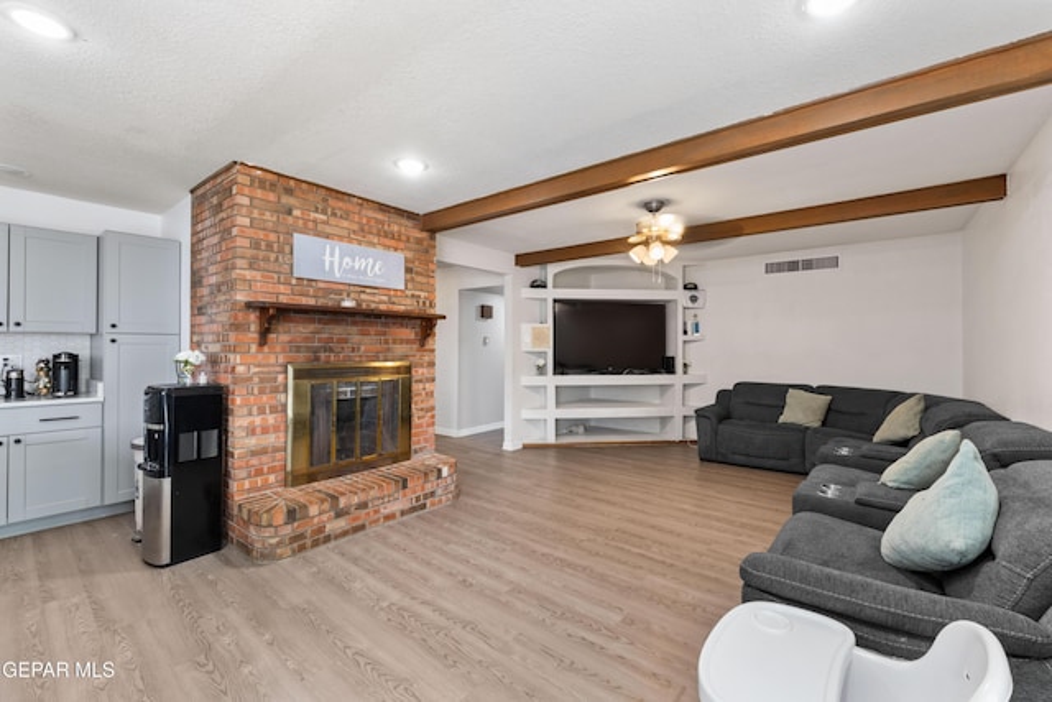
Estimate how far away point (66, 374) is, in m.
3.596
